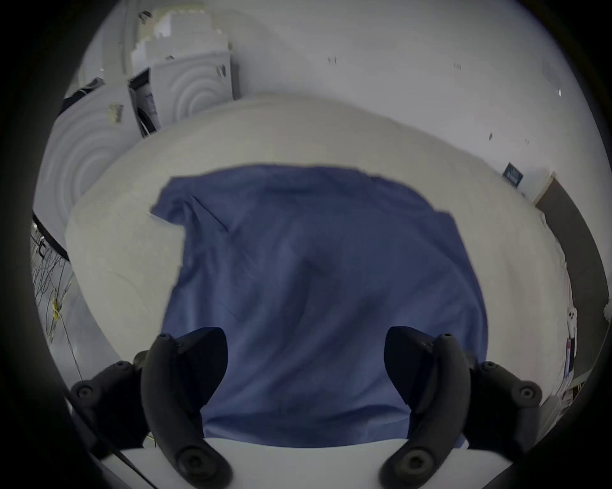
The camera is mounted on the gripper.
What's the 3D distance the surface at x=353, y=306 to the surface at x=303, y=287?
Estimated: 5.7 centimetres.
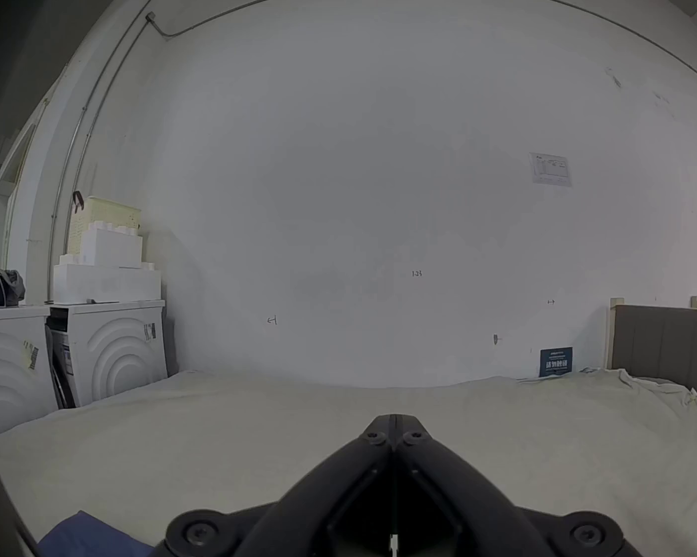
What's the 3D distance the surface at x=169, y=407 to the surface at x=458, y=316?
Estimated: 115.6 centimetres.
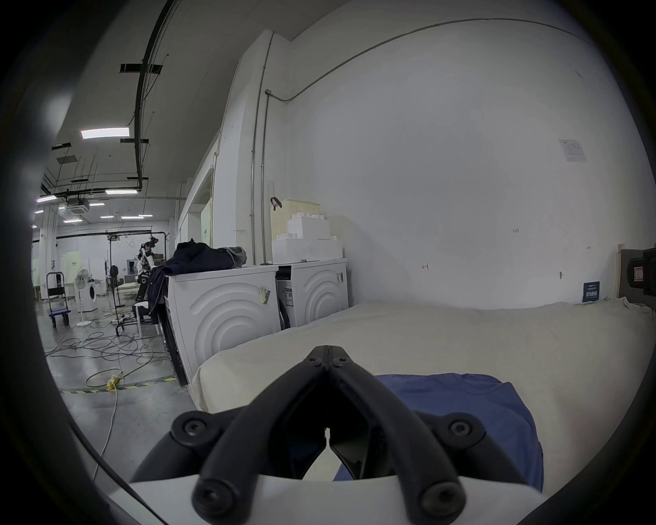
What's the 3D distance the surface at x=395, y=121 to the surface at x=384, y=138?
Estimated: 19.1 centimetres.
